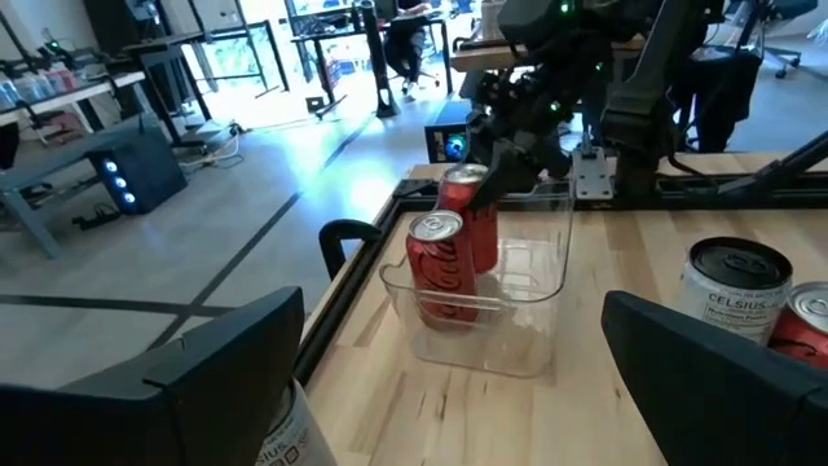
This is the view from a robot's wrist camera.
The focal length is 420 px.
Would the red soda can at (800, 330) survive a crop that discards everything to the left of the gripper?
[a] yes
[b] no
a
To line up the gripper with the red soda can at (800, 330), which way, right or left, should the red soda can at (800, 330) be moved in the camera's view?
[a] right
[b] left
b
